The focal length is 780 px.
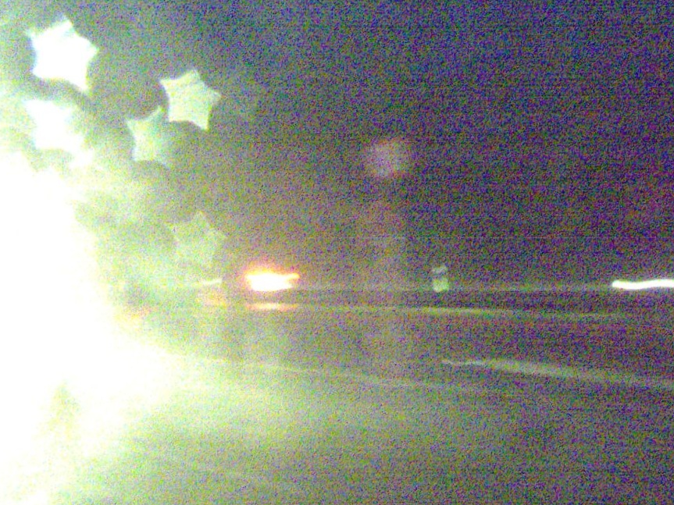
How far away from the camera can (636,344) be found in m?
8.77

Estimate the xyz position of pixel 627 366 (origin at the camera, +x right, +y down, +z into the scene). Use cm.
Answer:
(349, 133, 906)

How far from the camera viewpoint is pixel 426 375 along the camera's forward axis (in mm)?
10685

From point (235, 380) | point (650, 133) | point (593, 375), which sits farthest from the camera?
point (650, 133)

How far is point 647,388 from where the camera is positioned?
8.66 meters

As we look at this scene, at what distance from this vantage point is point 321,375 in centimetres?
1167

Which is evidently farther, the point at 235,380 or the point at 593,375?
the point at 235,380

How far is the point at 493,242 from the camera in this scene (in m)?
33.0

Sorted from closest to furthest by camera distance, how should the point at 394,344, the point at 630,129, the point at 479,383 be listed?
the point at 479,383 → the point at 394,344 → the point at 630,129

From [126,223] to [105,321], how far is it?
4314cm

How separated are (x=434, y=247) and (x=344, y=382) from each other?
20.8 metres

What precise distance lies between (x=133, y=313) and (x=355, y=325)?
666 cm

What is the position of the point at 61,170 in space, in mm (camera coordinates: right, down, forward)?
(-19897, -5768, 59331)

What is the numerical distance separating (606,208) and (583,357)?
868 inches

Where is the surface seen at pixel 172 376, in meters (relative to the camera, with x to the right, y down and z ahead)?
(-2.41, 1.80, 11.88)

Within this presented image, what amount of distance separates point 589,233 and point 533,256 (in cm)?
259

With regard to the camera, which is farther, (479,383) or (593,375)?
(479,383)

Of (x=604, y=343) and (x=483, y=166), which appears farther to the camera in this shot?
(x=483, y=166)

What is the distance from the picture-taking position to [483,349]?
1118 cm

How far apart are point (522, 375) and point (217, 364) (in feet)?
18.7

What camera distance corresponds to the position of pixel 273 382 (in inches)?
428

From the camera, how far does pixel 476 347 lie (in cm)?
1135

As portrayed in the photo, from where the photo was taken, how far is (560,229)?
2942 centimetres
